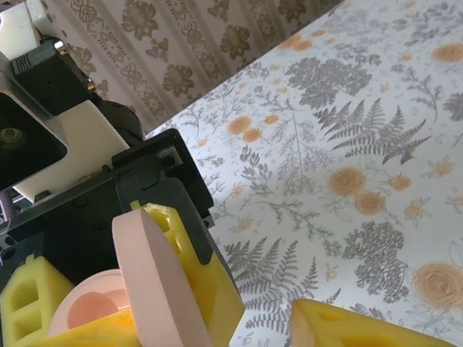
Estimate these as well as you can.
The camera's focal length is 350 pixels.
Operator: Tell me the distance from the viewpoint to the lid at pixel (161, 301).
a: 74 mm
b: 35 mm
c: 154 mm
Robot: a: 74 mm
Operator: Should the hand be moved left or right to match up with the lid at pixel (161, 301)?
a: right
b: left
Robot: b: left
